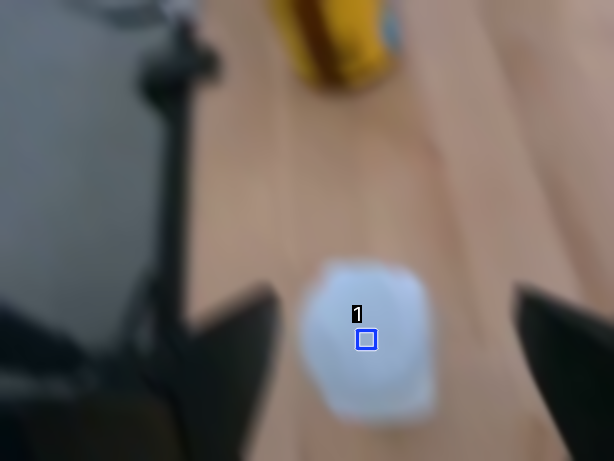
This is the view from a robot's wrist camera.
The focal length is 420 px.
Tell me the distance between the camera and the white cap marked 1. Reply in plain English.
I'd estimate 11.8 cm.
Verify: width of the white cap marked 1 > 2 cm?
yep
